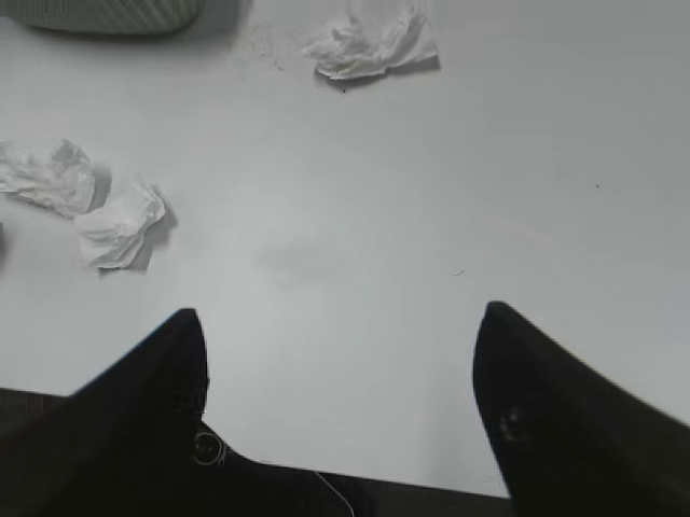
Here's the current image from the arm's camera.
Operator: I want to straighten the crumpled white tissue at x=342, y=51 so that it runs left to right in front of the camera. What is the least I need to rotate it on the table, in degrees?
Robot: 12 degrees.
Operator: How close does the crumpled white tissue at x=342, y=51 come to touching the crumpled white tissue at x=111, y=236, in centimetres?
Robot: 15.0 centimeters.
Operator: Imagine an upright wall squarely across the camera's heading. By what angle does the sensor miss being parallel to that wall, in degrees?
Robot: 76 degrees.
